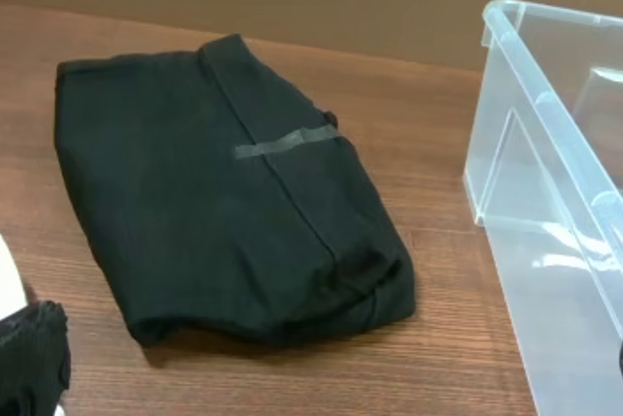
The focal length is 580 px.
[INFO] claw tip to the black garment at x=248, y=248 distance (inches): 8.1
